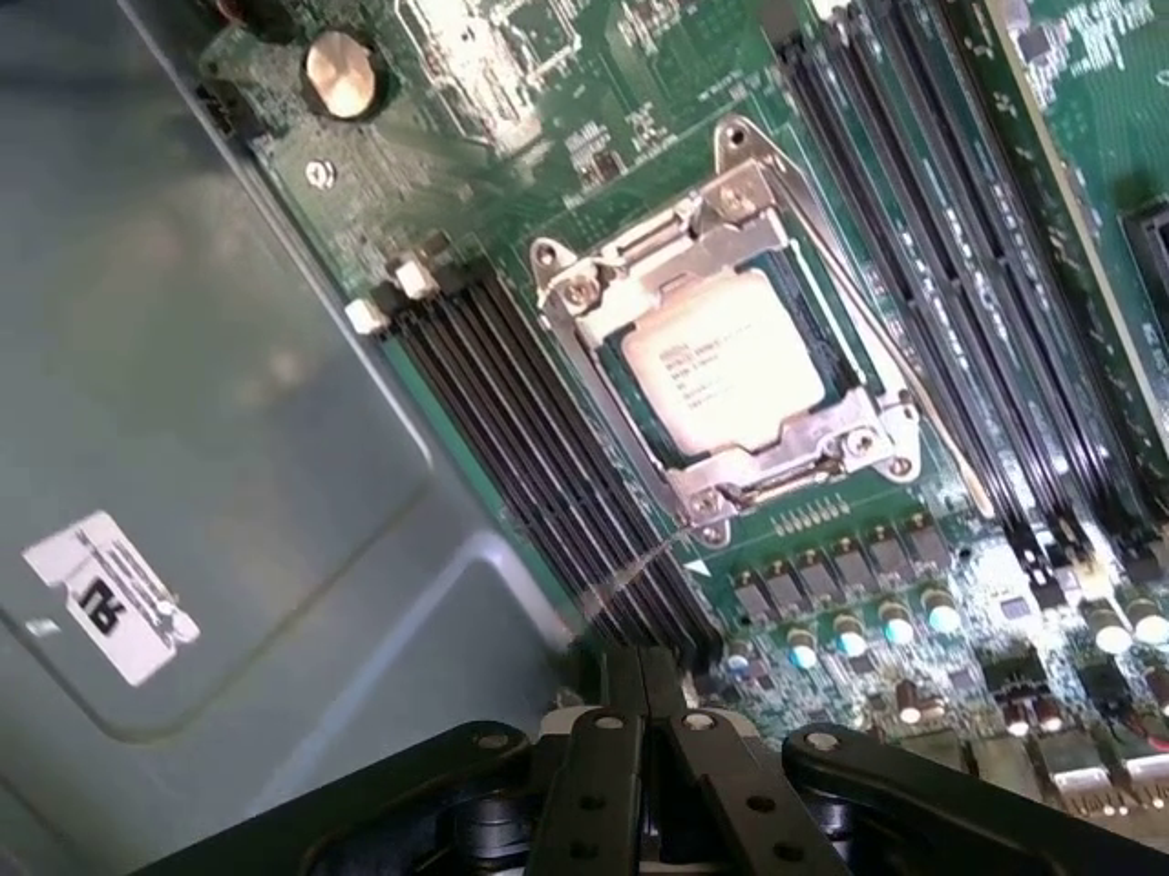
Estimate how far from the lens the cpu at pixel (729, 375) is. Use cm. Around 18.6 cm.
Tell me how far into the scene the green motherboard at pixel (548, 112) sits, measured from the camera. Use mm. It's 180 mm away.
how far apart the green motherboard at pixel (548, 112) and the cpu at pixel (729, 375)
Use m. Around 0.081 m, point to point.
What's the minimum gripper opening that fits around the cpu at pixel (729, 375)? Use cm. Looks like 4.2 cm.
